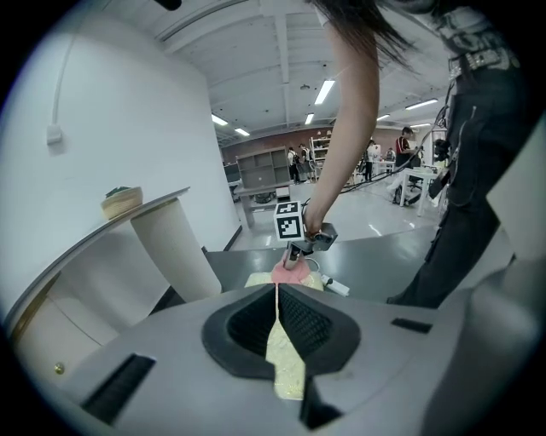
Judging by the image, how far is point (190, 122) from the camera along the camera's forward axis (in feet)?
3.884

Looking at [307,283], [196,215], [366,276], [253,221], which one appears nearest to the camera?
[307,283]

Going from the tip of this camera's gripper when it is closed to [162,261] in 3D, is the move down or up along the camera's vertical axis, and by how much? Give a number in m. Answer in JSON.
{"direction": "down", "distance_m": 0.171}

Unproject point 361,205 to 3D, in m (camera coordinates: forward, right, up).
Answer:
(2.557, 1.973, 0.295)

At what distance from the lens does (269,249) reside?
49.27 inches

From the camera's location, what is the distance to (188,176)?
122.0cm

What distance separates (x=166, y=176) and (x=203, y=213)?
601mm

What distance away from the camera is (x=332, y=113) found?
3899mm

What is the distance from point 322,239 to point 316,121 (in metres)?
6.385

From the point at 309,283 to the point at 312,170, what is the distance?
18.515 feet

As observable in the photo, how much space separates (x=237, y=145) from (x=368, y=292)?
6565 millimetres

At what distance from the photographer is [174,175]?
1.021 metres

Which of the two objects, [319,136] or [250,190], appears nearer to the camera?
[250,190]

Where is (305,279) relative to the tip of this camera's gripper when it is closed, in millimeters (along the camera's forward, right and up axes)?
(267, 94, -140)

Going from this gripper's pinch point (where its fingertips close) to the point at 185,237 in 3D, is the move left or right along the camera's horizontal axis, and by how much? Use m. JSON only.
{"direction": "left", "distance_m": 0.483}

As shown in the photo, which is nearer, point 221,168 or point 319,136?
point 221,168

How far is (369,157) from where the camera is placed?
3600 mm

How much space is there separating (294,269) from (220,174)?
197.7 centimetres

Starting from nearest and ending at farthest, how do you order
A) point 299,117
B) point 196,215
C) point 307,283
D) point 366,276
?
point 307,283
point 366,276
point 196,215
point 299,117

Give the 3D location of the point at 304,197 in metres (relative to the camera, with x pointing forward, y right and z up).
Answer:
(3.423, 0.859, 0.567)

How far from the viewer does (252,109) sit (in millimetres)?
3162

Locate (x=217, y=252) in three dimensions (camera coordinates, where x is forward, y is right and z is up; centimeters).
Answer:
(135.3, -62.4, -38.2)

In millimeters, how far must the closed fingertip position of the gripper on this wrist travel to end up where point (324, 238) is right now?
237

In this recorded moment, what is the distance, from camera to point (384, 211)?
83.16 inches

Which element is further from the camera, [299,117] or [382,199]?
[299,117]

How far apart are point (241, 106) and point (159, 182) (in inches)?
139.00

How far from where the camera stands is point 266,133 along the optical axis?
5151 millimetres
